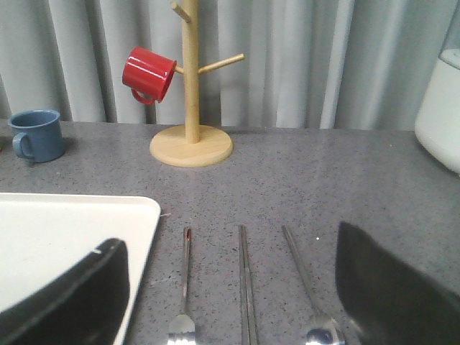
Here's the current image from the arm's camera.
Query: Which side of the image has the tray at (48, 230) in it, right or left?
Result: left
Query: If a person looks straight into the lens, is the spoon at (323, 330) on their left side relative to the slim shiny utensil handle at (187, 230)?
Result: yes
Query: Suppose the slim shiny utensil handle at (187, 230) leans over sideways onto the spoon at (323, 330). Which side of the slim shiny utensil handle at (187, 230) should be propped, left or right, camera's view?
Result: right
Query: Which half, top or bottom, does the tray at (48, 230) occupy after the frame is given a three-quarter turn clockwise?
Result: bottom
